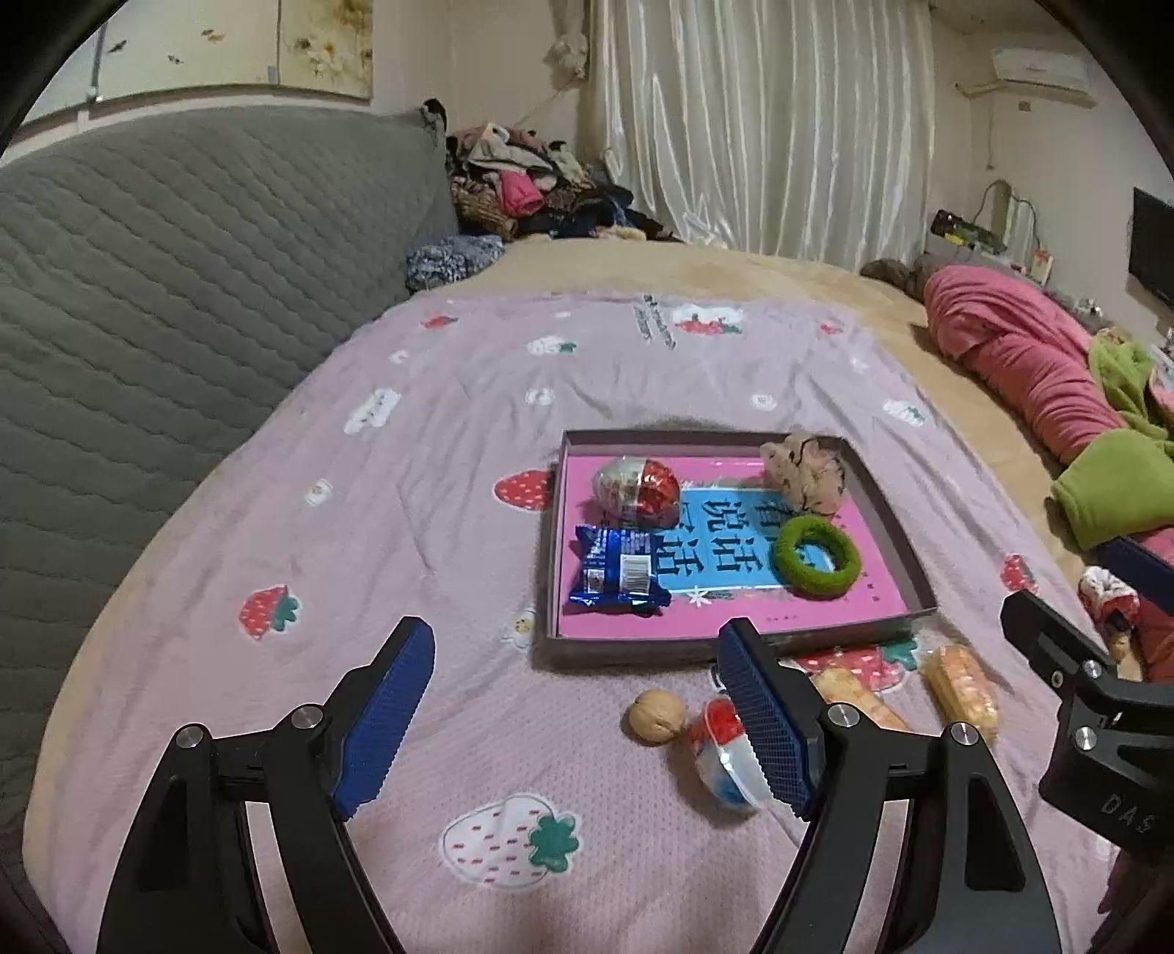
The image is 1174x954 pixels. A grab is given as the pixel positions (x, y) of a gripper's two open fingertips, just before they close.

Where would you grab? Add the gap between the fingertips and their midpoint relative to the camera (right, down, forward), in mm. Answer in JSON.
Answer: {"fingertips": [[770, 537], [858, 589]], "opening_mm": 90, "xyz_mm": [196, 50, 341]}

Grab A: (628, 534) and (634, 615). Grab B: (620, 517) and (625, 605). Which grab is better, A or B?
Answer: A

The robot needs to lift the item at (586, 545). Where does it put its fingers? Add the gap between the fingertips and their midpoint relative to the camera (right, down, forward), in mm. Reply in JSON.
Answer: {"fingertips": [[566, 561], [668, 573]], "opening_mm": 78, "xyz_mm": [29, 49, 339]}

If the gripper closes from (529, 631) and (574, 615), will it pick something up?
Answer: Yes

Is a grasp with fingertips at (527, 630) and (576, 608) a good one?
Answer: Yes

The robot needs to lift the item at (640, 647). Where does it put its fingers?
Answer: [[526, 586], [580, 616]]

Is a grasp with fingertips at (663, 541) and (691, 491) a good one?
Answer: No

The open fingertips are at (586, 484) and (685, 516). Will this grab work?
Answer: Yes

